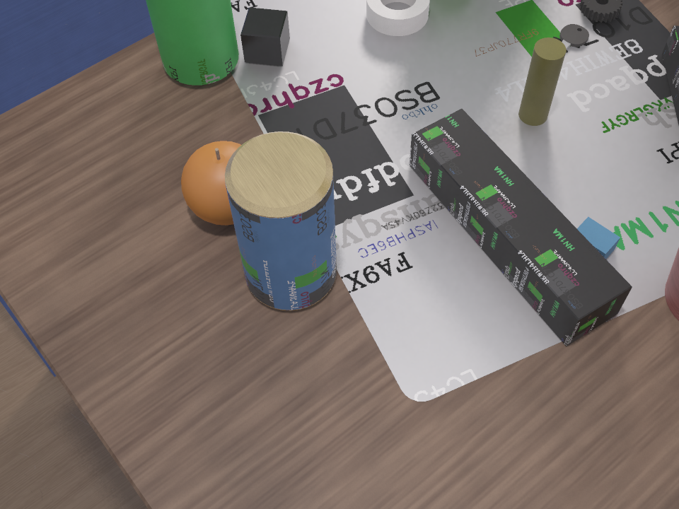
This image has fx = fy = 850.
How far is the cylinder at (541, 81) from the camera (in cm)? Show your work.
True span ≈ 2.2 cm
Edge pixels: (527, 78), (556, 85)
Span in the image = √((556 - 527)² + (85 - 78)²) = 30 px
Depth = focal length · true span / span in the image = 850 · 2.2 / 30 = 62.3 cm
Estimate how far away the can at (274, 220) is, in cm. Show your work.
True span ≈ 6.3 cm
Edge pixels: (233, 222), (334, 219)
Span in the image = √((334 - 233)² + (222 - 219)²) = 101 px
Depth = focal length · true span / span in the image = 850 · 6.3 / 101 = 53.0 cm
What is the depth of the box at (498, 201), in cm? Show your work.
True span ≈ 19.1 cm
Edge pixels: (432, 124), (603, 322)
Span in the image = √((603 - 432)² + (322 - 124)²) = 262 px
Depth = focal length · true span / span in the image = 850 · 19.1 / 262 = 62.0 cm
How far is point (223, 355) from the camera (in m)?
0.585
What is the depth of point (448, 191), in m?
0.630
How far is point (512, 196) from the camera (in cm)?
60.5
